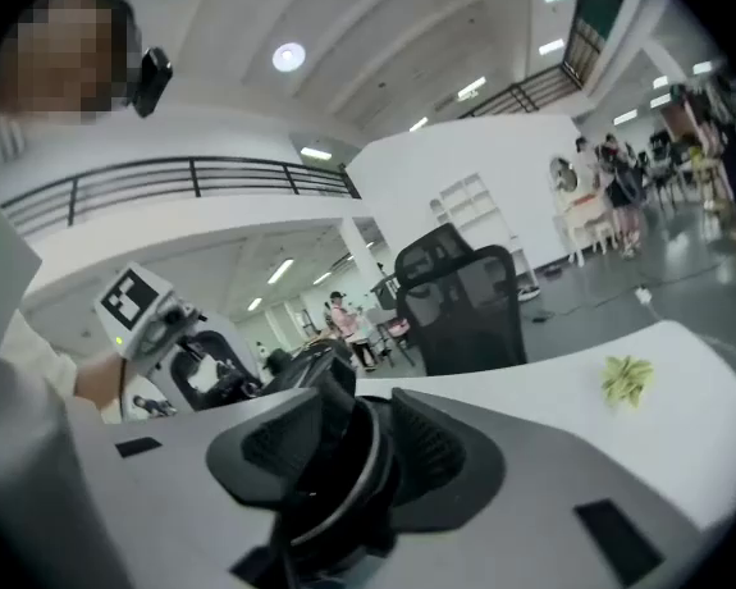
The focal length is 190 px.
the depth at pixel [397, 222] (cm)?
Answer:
About 404.5 centimeters from the camera.
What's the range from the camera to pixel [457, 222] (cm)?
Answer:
The depth is 342.9 centimeters.
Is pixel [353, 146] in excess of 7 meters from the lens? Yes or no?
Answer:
no
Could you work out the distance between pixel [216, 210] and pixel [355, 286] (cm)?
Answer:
It comes to 466.7 centimeters.
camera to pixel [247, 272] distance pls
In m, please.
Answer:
4.034 meters.
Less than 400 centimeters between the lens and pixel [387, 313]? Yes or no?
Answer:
yes
